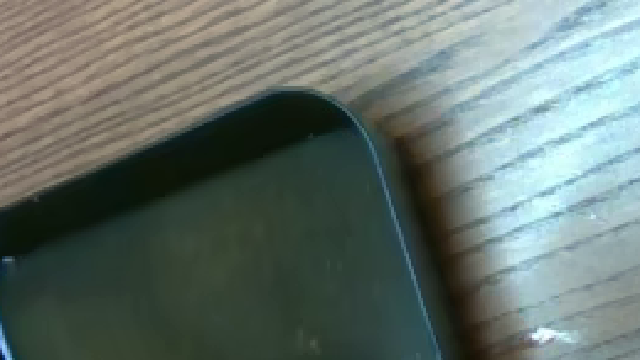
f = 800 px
> So how far away from us is the spot at x=281, y=131 in this picture?
Approximately 24.8 centimeters.
> Find the depth of the spot at x=503, y=319.
It's about 23.6 centimeters away.
> Is the spot at x=473, y=173 nearer than 50 centimeters to the camera or not? Yes or no?
Yes.
> How do the spot at x=279, y=183 and the spot at x=6, y=53 compare, which is closer to the camera?
The spot at x=279, y=183 is closest.
> What is the distance between the camera and the spot at x=281, y=57?
The camera is 26.5 centimeters from the spot at x=281, y=57.
> At what distance from the camera does the spot at x=252, y=161 appear?
26.7 centimeters, roughly.
